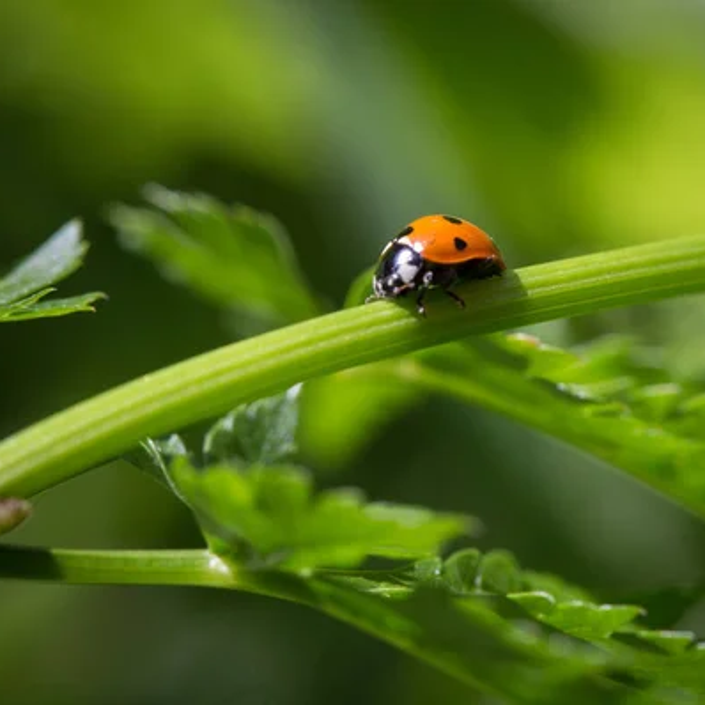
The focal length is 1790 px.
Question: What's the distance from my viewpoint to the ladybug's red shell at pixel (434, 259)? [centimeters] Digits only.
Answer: 10.5

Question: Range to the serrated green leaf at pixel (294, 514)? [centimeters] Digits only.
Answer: 8.1

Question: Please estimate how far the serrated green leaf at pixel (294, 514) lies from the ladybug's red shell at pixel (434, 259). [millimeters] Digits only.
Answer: 28

